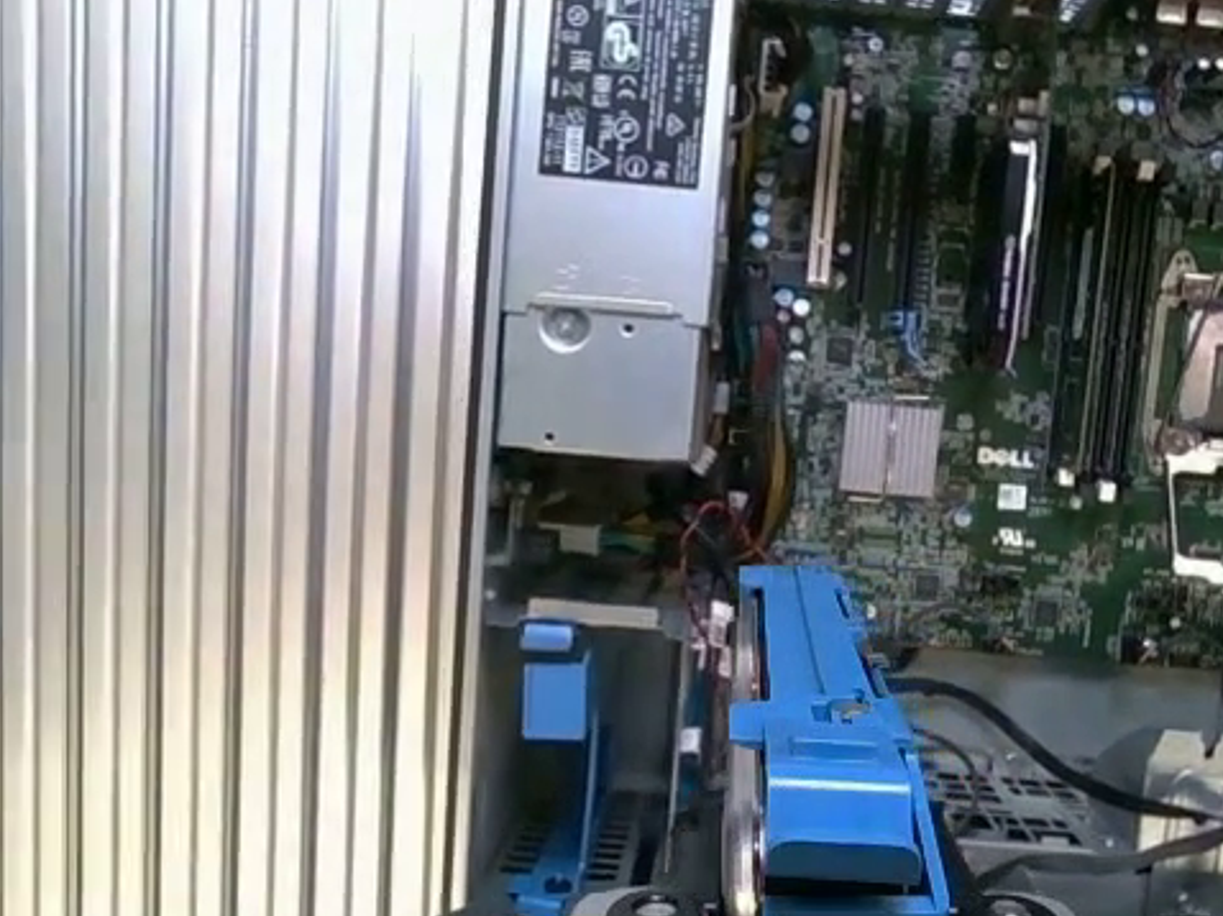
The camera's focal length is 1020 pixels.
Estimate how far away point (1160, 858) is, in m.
0.408
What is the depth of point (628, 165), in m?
0.322
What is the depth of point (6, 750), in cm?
52.6
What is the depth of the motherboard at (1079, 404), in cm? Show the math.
Actual span ≈ 29.2 cm
Opposite edges: (1061, 652), (1109, 25)
Apparent span = √((1109 − 1061)² + (652 − 25)²) = 629 px
Distance from the camera = focal length × actual span ÷ apparent span = 1020 × 29.2 ÷ 629 = 47.4 cm
